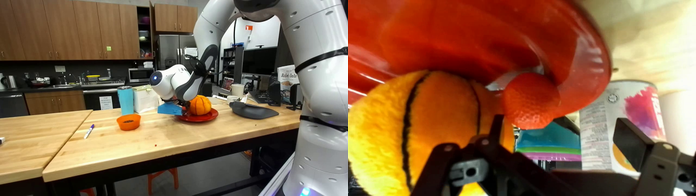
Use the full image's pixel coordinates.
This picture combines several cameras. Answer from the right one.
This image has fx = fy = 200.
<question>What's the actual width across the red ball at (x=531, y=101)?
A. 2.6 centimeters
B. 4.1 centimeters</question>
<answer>B.</answer>
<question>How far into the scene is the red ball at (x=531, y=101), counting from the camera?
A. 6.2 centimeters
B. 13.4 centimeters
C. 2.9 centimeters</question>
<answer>B.</answer>
